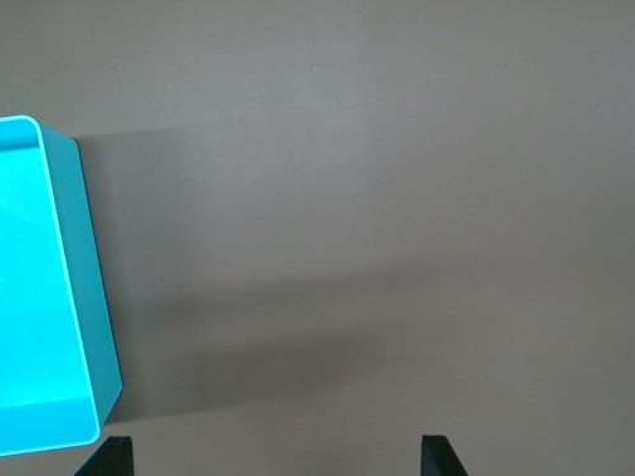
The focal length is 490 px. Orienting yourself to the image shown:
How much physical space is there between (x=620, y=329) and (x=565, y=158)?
22.6 cm

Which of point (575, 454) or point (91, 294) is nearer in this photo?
point (91, 294)

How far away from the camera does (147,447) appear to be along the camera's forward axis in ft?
1.884

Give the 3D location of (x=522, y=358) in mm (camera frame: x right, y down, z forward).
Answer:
(252, 149, 594)

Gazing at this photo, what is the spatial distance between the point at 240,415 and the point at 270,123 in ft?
1.126

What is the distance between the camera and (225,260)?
0.550 metres

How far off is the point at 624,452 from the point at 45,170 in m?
0.750

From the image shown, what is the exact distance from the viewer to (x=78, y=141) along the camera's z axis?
1.702ft

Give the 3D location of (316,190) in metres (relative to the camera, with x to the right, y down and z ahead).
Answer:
(-0.002, -0.053, 0.546)

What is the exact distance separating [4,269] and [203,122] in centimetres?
27.7

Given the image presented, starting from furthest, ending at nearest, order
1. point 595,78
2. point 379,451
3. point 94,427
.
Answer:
point 379,451 > point 595,78 > point 94,427

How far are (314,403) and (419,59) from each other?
41.2 cm

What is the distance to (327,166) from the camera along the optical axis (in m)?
0.543

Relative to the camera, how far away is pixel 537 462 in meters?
0.617

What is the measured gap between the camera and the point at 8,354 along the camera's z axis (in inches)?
21.55

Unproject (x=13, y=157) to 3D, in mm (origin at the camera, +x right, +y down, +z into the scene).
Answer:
(-326, -86, 517)

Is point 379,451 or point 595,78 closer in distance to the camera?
point 595,78

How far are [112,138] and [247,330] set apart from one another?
0.258 meters

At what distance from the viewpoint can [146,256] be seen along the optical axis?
54.2cm

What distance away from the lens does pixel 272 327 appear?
565 millimetres

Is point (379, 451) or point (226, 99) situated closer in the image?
point (226, 99)

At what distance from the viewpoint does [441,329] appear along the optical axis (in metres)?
0.581

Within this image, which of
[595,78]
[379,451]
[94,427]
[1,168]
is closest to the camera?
[94,427]
